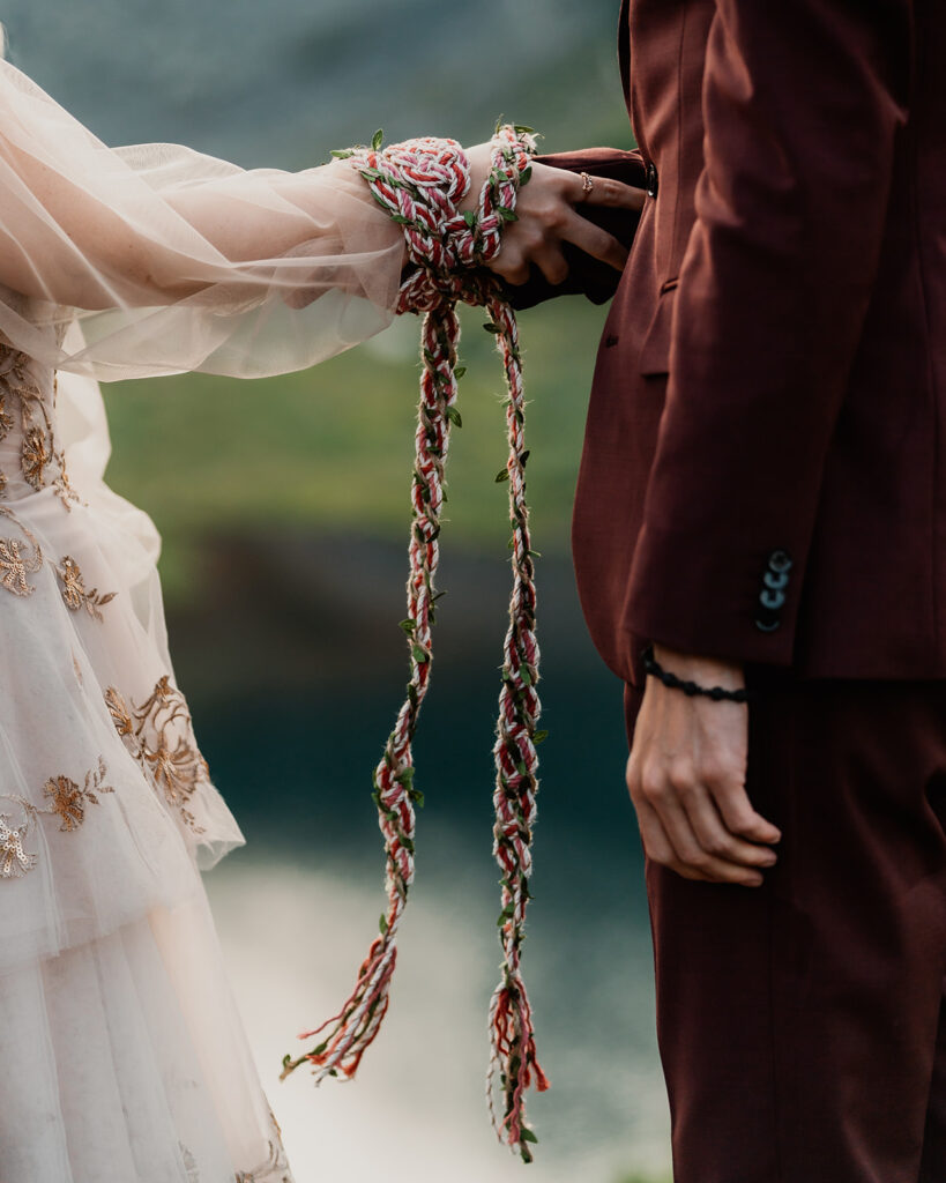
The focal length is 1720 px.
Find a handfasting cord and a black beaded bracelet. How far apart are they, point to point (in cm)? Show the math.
Handfasting cord: pixel (437, 295), depth ≈ 121.0 cm
Black beaded bracelet: pixel (686, 683), depth ≈ 94.8 cm
Difference in the image plane ≈ 29.6 cm
Depth difference = 121.0 - 94.8 = 26.2 cm
Straight-line distance = √(difference in the image plane² + depth difference²) = √(29.6² + 26.2²) = 39.5 cm
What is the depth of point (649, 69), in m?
1.012
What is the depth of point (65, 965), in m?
1.191
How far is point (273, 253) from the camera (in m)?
1.195
